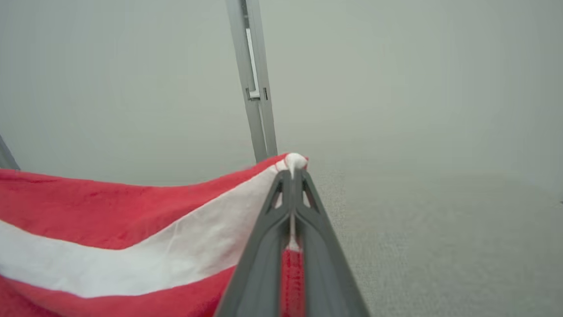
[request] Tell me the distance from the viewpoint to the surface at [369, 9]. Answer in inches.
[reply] It's roughly 22.6 in from the lens.
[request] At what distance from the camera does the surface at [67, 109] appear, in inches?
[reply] Estimated at 31.4 in.
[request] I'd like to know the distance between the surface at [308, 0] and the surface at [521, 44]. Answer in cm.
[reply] 53.5 cm
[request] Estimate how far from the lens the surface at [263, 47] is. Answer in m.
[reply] Around 0.639 m.
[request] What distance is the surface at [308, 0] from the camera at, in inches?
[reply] Maybe 22.9 in.
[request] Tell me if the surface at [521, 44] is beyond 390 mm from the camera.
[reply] Yes.
